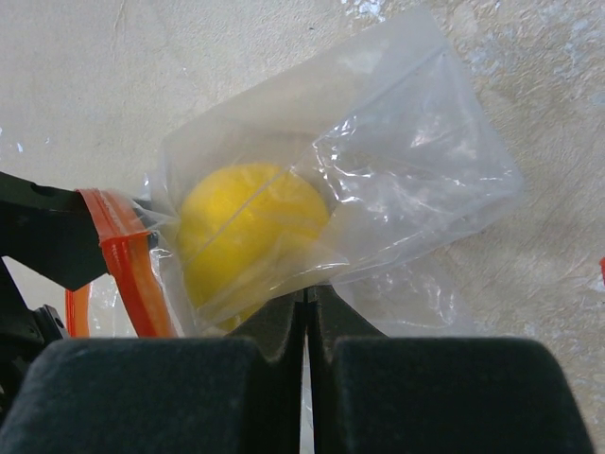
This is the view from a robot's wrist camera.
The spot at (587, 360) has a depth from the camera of 161 mm.
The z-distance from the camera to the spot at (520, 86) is 136 mm.
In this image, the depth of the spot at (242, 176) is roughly 156 mm.
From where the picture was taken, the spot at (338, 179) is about 171 mm away.
